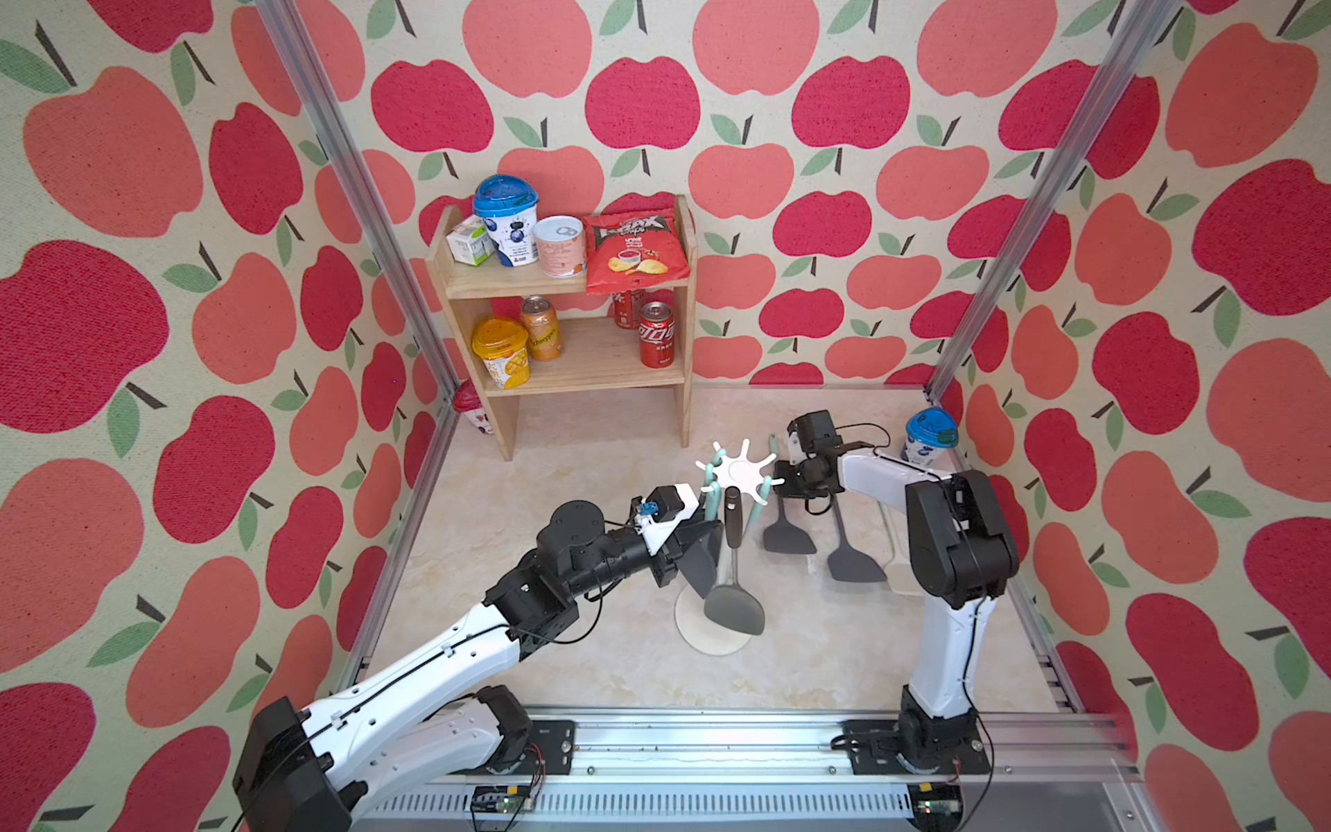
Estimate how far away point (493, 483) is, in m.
1.058
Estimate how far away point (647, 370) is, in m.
0.970
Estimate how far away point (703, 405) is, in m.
1.210
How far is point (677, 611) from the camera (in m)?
0.884
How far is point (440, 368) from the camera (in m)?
1.200
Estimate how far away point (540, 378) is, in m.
0.962
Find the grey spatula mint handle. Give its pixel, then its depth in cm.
(846, 564), 92.5 cm
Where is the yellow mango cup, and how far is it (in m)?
(507, 362), 0.884 m
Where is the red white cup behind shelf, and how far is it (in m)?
(466, 401), 1.070 m
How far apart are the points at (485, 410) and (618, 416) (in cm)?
31.3
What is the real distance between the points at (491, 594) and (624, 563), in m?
0.148
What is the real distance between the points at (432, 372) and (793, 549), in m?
0.905
